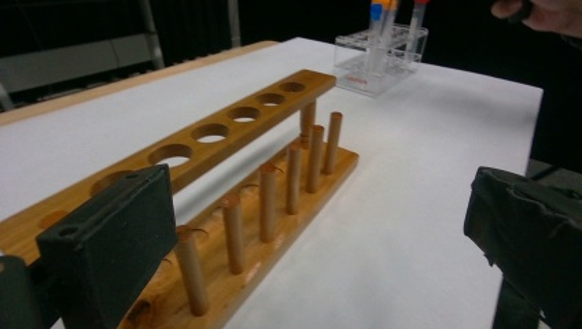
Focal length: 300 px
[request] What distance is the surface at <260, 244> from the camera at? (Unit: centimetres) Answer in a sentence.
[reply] Seen from the camera, the surface at <260, 244> lies at a depth of 19.7 cm.
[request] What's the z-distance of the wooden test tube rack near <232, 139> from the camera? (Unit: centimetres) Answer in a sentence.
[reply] The camera is separated from the wooden test tube rack near <232, 139> by 17.3 cm.
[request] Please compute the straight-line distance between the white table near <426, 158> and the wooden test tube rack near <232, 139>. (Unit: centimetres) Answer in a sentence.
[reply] The estimated distance from the wooden test tube rack near <232, 139> to the white table near <426, 158> is 22.5 cm.
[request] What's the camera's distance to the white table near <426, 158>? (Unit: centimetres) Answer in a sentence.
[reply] The camera is separated from the white table near <426, 158> by 31.2 cm.
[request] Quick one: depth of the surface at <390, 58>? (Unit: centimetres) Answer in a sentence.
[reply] Along the camera's viewing axis, the surface at <390, 58> is 44.2 cm out.
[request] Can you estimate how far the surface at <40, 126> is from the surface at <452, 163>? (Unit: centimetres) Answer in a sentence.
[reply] From the surface at <452, 163> to the surface at <40, 126> it is 46.8 cm.
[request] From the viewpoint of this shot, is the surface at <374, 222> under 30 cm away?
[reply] yes
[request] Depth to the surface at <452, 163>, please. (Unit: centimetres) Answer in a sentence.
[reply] From the viewpoint of this photo, the surface at <452, 163> is 30.5 cm away.
